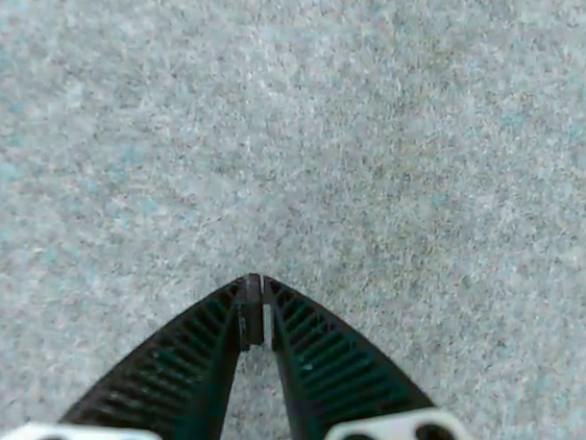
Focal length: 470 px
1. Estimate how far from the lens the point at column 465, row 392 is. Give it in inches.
6.6 in from the camera.
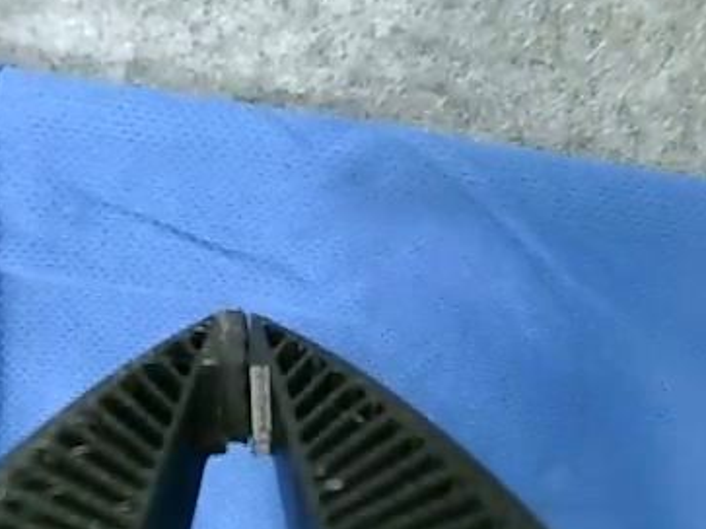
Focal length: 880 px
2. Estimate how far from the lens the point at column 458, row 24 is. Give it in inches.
5.9 in from the camera.
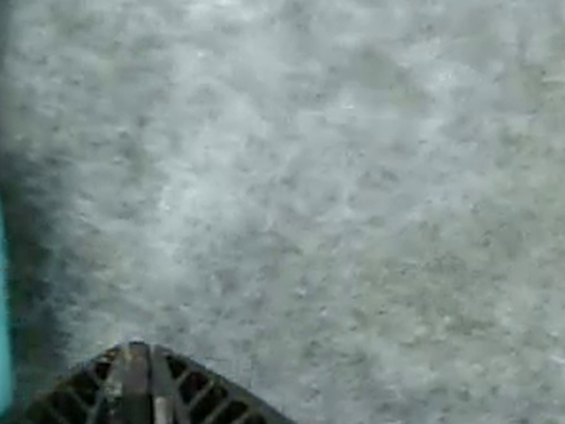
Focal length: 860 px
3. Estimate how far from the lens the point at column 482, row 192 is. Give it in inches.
5.4 in from the camera.
